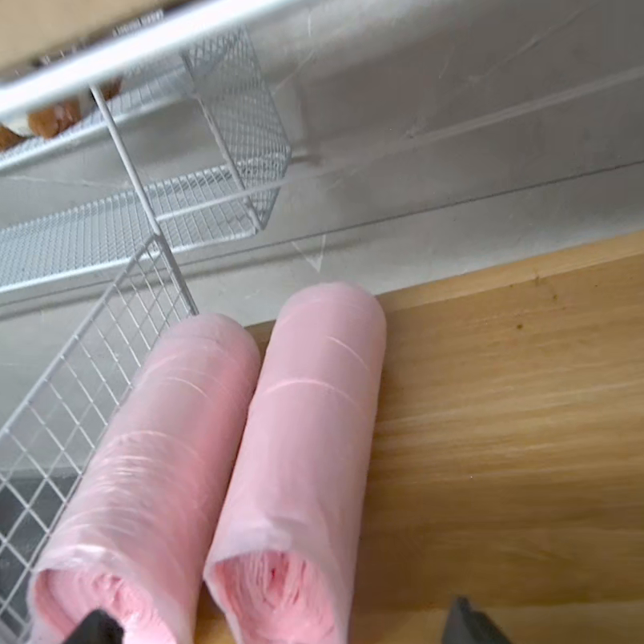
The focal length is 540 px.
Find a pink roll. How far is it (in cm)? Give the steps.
Position in the image: (296, 623)
Opposite edges: (232, 477), (363, 494)
Apparent size = sqrt((363 - 232)**2 + (494 - 477)**2) = 132 px
Real size ~ 3.8 cm
Depth = focal length * real size / apparent size = 540 * 3.8 / 132 = 15.5 cm
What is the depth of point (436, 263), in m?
0.433
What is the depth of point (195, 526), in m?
0.173
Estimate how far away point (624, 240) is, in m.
0.259
